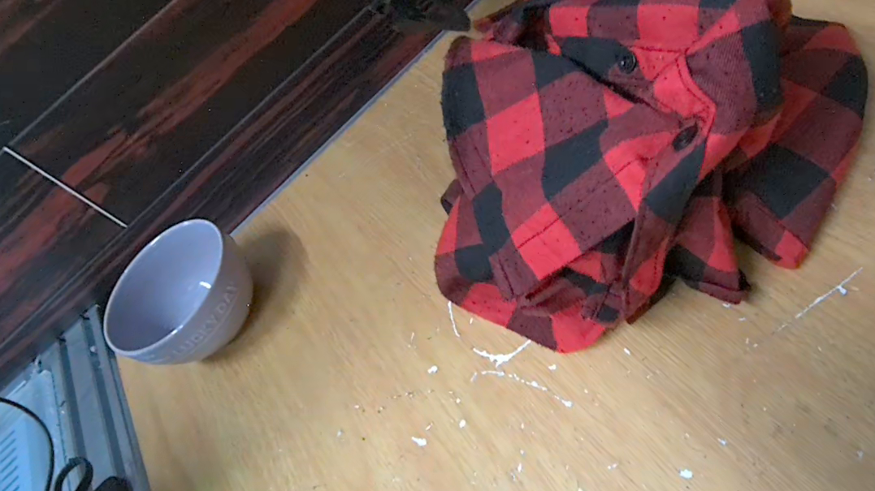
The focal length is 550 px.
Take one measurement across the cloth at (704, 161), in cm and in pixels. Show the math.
True size ≈ 23.6 cm
Edges: (446, 134), (844, 176)
Apparent size = √((844 − 446)² + (176 − 134)²) = 400 px
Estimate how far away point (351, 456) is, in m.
0.363
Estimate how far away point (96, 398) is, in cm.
48.9
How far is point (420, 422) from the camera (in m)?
0.356
